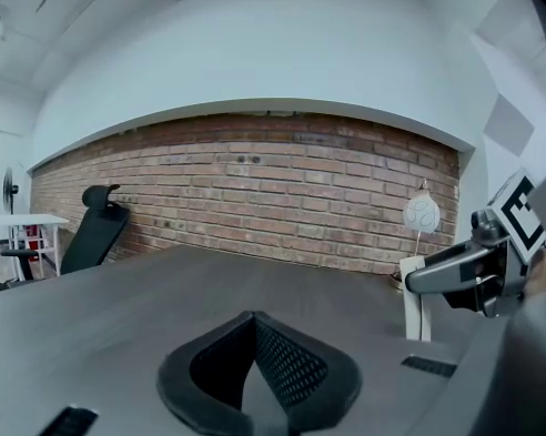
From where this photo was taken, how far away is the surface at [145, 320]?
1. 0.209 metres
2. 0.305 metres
1
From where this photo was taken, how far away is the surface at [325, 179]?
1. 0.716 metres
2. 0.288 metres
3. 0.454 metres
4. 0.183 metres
1
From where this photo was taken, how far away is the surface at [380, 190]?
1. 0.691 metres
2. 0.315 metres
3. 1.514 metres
1
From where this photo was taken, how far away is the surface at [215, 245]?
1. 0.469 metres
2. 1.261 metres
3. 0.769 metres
3
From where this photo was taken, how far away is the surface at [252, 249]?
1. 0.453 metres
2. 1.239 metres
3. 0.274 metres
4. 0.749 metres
4
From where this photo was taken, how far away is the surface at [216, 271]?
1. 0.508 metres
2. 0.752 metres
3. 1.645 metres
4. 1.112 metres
1
